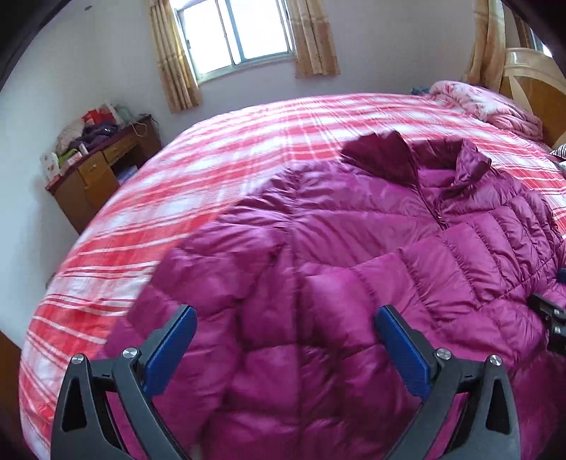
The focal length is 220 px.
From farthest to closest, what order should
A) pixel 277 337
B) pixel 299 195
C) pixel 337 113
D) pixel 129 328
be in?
pixel 337 113
pixel 299 195
pixel 129 328
pixel 277 337

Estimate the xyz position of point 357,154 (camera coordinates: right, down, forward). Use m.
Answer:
(0.098, -0.122, 0.269)

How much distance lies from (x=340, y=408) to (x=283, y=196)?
20.5 centimetres

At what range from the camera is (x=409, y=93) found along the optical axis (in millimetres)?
1462

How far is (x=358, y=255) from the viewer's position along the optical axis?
0.168 metres

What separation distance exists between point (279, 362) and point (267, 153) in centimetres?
40.8

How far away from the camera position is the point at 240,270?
157 mm

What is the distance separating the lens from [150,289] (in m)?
0.183

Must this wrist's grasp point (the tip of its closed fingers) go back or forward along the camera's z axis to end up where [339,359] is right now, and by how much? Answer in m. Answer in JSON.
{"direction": "back", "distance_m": 0.022}

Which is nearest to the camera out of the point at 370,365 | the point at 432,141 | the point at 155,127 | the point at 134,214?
the point at 370,365

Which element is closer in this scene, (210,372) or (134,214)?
(210,372)

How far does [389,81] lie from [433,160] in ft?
6.353

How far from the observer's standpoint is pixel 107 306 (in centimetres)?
20.3

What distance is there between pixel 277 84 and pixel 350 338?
82.90 inches

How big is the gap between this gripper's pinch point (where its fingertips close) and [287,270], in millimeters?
28

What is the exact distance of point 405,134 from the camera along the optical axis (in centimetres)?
40.2

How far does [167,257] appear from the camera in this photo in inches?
7.81

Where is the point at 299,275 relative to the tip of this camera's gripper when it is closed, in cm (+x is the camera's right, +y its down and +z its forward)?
(1.0, -1.3, 1.9)

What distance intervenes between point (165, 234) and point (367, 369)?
308 millimetres

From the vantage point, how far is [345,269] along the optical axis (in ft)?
0.487

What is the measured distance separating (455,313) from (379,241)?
0.283 feet

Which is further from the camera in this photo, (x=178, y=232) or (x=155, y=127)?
(x=155, y=127)

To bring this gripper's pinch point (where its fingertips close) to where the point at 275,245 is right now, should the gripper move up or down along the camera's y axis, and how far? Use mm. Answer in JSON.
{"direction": "up", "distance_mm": 34}

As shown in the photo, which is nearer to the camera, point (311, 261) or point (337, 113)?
point (311, 261)

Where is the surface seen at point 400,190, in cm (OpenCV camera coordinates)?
(13.5, -6.2, 22.4)

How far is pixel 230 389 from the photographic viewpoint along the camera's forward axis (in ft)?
0.370

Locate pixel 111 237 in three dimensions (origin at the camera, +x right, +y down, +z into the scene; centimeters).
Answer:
(-33.5, -1.2, 32.3)
